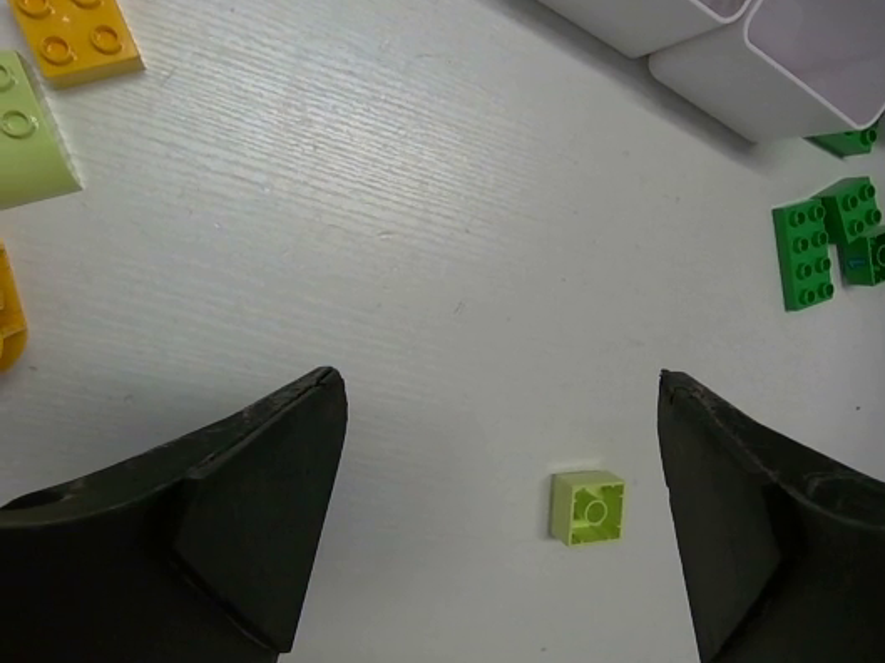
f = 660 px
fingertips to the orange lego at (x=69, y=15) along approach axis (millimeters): 140
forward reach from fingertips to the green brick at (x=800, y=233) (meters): 0.204
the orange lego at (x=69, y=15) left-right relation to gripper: left
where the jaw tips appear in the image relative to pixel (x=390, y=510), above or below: above
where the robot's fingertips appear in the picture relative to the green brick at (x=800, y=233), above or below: below
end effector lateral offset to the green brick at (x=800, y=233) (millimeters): right 170
